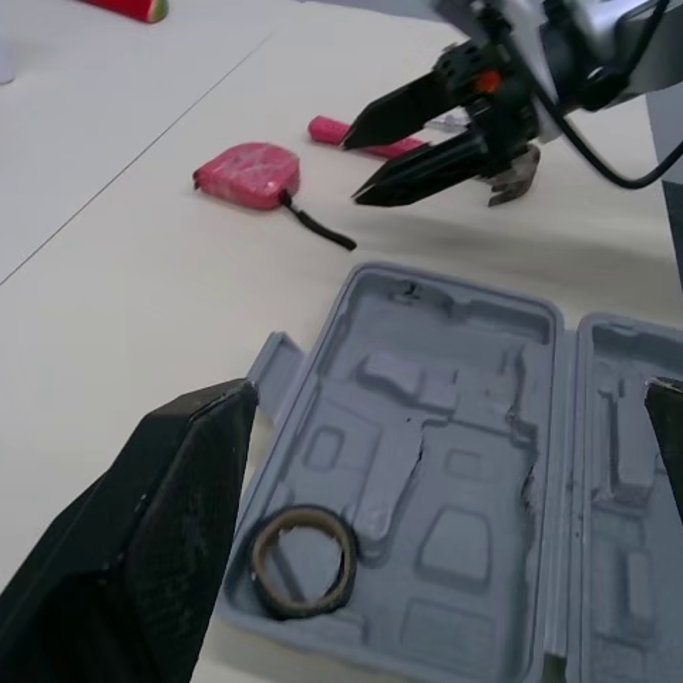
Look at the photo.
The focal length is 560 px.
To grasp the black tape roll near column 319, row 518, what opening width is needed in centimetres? 4.0
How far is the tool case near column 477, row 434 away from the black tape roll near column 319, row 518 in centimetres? 8.5
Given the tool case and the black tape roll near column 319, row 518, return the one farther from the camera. tool case
